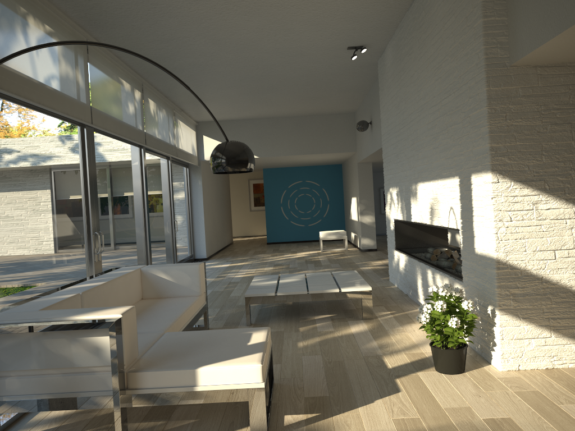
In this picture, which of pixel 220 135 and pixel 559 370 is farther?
pixel 220 135

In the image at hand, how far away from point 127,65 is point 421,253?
14.7 ft

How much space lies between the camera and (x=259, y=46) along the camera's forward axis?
595 cm

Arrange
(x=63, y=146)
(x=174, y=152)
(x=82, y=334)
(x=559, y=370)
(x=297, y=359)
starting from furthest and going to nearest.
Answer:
(x=174, y=152), (x=63, y=146), (x=297, y=359), (x=559, y=370), (x=82, y=334)

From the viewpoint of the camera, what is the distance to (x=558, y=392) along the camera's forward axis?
2820 mm

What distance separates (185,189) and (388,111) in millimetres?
5580

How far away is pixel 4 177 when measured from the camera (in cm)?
368

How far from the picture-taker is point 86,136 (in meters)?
5.11

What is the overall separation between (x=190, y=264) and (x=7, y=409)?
220 centimetres

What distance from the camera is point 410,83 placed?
514 centimetres

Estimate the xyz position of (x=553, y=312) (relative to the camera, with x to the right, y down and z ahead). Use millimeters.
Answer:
(1710, 663, 3195)

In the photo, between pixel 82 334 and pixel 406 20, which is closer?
pixel 82 334

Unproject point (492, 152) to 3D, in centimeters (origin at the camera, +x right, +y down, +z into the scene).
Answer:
(131, -36, 319)

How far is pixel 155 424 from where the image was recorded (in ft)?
8.85

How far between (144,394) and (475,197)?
2457 millimetres

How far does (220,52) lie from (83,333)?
4435 millimetres

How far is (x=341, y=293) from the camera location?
477 cm

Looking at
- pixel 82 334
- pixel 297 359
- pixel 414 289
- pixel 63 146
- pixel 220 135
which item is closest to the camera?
pixel 82 334

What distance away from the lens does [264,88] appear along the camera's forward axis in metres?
8.11

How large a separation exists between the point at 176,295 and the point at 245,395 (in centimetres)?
216

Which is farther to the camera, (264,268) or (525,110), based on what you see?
(264,268)

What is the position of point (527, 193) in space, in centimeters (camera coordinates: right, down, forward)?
(153, -10, 318)

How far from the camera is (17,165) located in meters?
3.86
